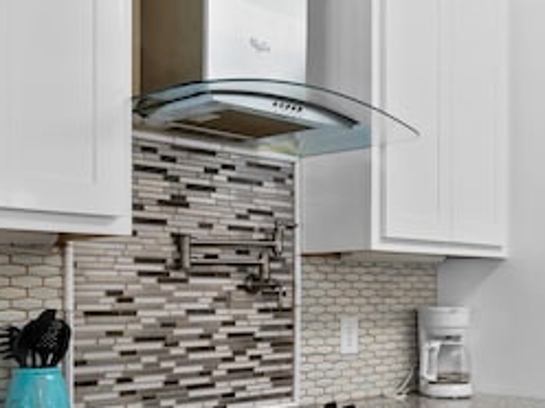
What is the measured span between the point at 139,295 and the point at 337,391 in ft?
2.62

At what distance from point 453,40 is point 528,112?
366mm

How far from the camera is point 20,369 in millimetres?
1802

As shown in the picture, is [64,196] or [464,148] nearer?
[64,196]

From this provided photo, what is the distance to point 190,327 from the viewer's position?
7.51 feet

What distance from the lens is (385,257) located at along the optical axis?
8.82ft

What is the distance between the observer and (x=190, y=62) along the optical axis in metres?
2.05

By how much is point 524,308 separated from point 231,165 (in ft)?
3.49

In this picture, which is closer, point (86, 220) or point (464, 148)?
point (86, 220)

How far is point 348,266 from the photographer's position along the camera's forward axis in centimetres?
273

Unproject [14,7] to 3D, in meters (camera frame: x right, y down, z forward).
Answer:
(-0.48, -0.36, 1.68)

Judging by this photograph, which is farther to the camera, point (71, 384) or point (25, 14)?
point (71, 384)

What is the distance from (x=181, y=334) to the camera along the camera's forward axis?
7.44 feet

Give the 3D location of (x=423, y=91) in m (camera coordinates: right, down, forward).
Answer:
(0.44, -0.33, 2.51)

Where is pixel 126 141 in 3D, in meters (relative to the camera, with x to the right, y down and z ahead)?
(-0.30, -0.12, 1.81)

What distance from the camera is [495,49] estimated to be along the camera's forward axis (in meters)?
2.77

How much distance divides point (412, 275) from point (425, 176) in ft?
1.86

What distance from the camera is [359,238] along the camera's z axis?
237 centimetres

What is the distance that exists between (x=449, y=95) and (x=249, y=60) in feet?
2.52

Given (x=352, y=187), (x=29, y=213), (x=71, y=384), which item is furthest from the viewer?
(x=352, y=187)

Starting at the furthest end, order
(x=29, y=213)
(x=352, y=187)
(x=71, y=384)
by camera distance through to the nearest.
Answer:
(x=352, y=187) → (x=71, y=384) → (x=29, y=213)

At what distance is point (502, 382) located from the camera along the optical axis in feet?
8.94

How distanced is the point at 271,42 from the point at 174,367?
34.4 inches
